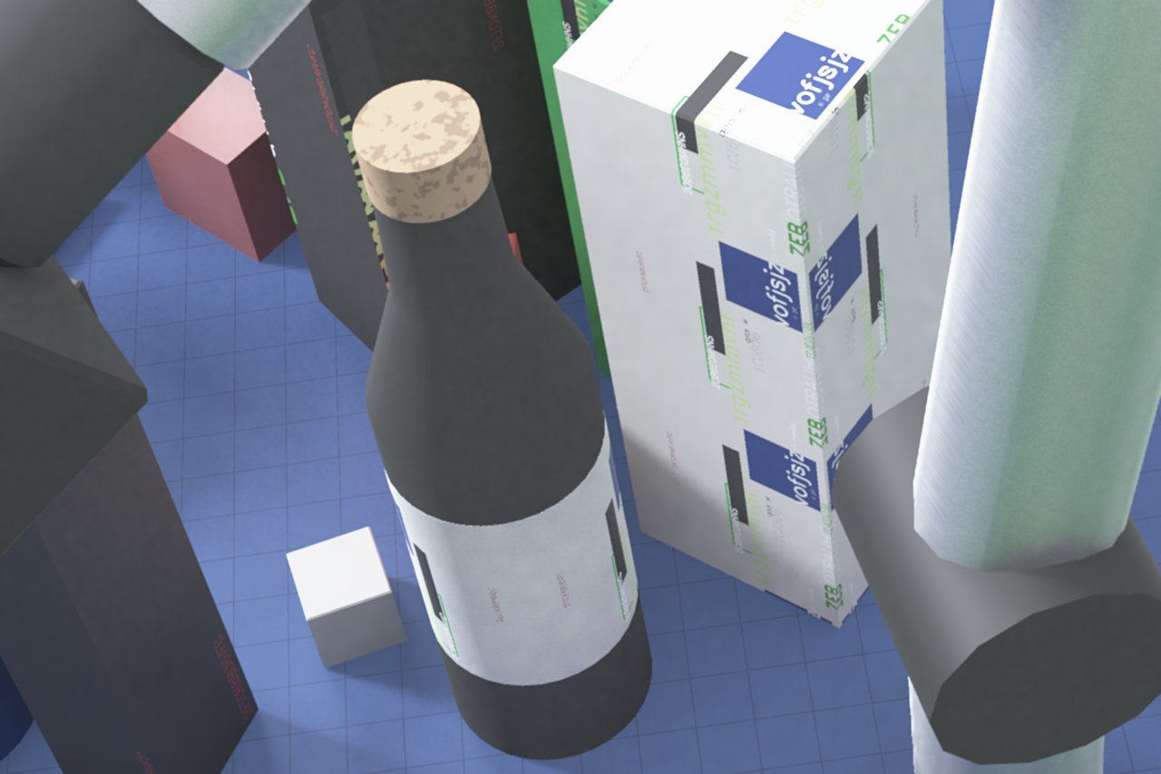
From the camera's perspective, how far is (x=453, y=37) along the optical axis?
0.781m

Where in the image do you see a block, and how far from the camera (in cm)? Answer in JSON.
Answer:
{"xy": [224, 169], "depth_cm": 88.3}

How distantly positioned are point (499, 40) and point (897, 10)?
16.6 centimetres

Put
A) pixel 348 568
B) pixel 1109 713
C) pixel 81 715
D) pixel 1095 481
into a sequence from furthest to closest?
1. pixel 348 568
2. pixel 81 715
3. pixel 1109 713
4. pixel 1095 481

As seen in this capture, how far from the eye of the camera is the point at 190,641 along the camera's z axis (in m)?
0.746

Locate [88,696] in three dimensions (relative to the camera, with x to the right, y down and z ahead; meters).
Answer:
(-0.134, 0.084, 0.725)

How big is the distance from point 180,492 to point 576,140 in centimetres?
23.3

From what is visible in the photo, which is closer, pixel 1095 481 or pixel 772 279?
pixel 1095 481

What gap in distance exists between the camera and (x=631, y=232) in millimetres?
702

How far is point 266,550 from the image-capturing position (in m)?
0.836

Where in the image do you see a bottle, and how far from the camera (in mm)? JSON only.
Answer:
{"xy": [495, 446], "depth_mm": 664}

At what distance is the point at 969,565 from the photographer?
0.559 m

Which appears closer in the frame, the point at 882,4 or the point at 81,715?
the point at 882,4

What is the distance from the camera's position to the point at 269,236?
0.913 m

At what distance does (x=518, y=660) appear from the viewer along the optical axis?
0.733 metres

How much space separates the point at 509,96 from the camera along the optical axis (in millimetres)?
811

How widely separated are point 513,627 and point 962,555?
193 millimetres

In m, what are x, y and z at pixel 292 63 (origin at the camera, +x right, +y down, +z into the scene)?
(-0.084, -0.095, 0.777)

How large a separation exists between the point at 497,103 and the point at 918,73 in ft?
0.566
